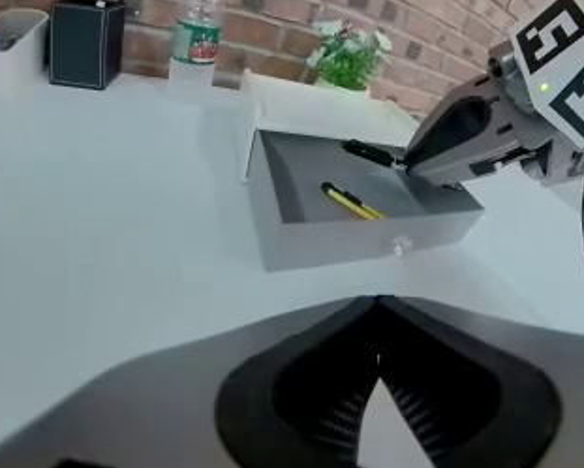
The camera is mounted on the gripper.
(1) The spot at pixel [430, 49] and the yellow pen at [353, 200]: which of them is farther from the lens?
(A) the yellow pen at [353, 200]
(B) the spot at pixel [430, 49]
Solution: (B) the spot at pixel [430, 49]
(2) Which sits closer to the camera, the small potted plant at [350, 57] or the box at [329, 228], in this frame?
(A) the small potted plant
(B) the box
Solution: (B) the box
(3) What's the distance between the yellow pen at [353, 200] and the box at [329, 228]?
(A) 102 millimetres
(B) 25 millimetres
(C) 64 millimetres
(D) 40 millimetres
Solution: (A) 102 millimetres
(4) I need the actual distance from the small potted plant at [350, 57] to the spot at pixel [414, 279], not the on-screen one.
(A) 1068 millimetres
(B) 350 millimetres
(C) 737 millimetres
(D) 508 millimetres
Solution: (B) 350 millimetres
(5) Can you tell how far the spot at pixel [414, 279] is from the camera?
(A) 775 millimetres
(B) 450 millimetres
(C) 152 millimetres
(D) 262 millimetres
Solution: (D) 262 millimetres
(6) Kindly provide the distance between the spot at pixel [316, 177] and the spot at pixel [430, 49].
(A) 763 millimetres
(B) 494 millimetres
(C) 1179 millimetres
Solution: (B) 494 millimetres
